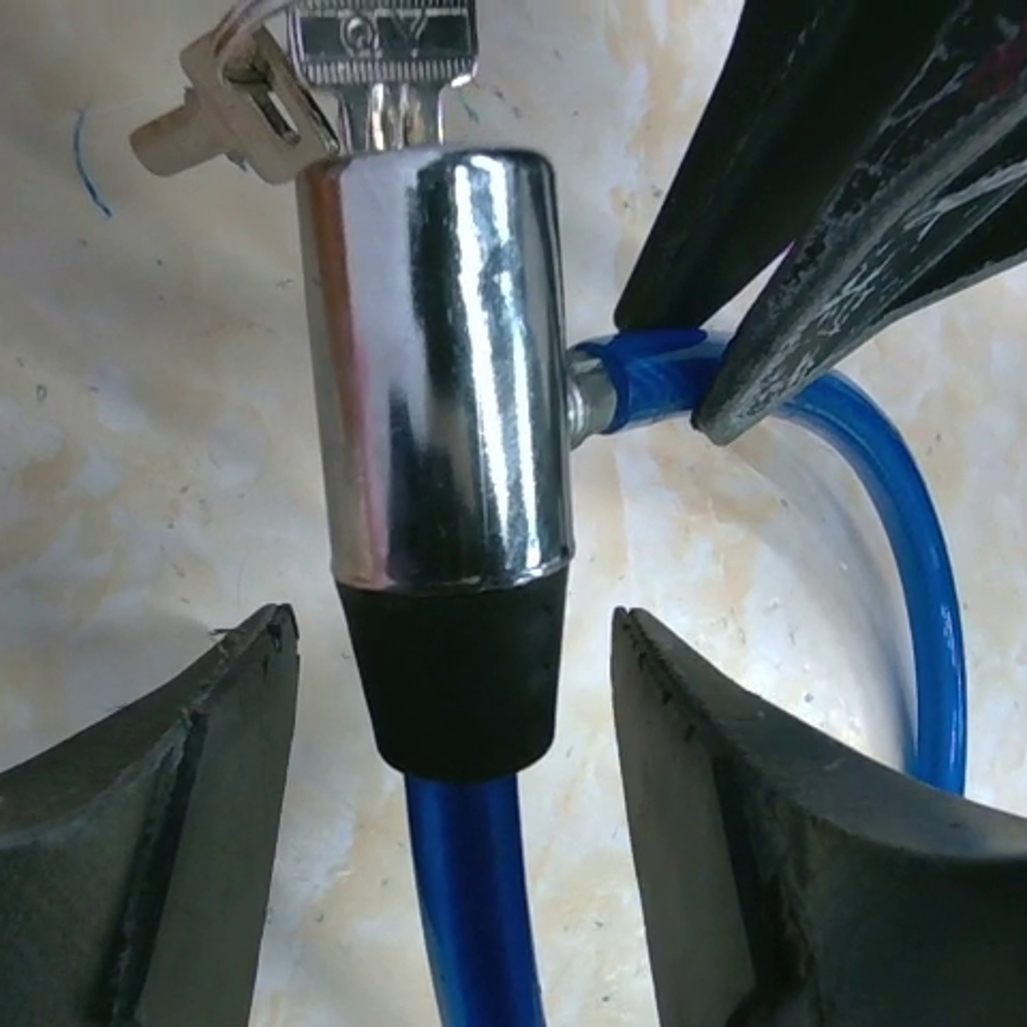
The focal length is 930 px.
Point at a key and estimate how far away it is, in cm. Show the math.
Position in the image: (384, 52)
Endpoints: (300, 75), (471, 75)
Size in pixels = 471 - 300 = 171 px
Real size ~ 1.6 cm
Depth = focal length * real size / size in pixels = 930 * 1.6 / 171 = 8.7 cm
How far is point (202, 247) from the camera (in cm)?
16.7
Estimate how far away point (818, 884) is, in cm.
6.3
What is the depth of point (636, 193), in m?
0.217
